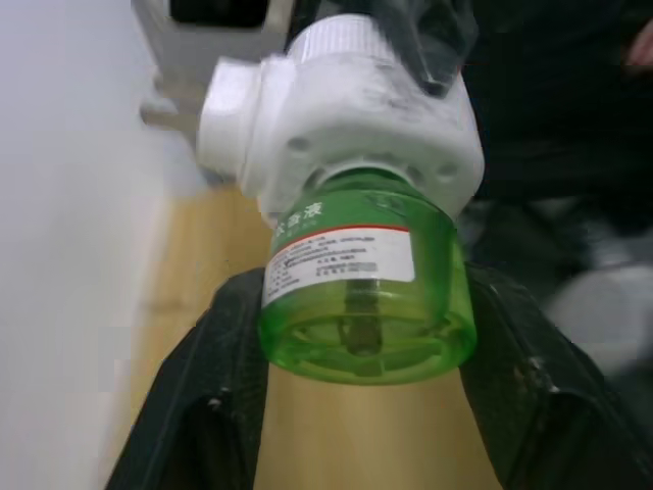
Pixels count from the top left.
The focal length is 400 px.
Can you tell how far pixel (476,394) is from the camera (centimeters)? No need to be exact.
Approx. 8cm.

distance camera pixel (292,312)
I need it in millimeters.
Approx. 67mm.

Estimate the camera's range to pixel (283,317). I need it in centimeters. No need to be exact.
Approx. 7cm.

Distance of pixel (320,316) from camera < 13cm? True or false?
True.

